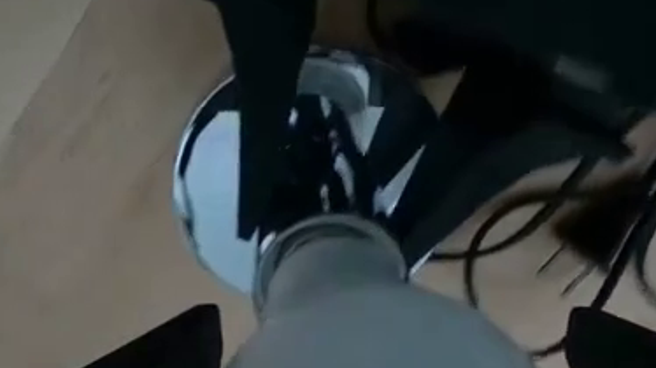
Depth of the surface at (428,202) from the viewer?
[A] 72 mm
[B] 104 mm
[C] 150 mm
C
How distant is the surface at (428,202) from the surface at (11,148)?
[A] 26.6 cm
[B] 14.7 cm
B
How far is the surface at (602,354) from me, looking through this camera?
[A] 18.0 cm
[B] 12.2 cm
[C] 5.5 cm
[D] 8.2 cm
D
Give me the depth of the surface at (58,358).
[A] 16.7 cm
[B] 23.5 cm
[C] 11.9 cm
B
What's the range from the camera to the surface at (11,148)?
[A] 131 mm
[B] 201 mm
B
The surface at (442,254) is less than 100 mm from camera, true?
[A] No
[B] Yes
A
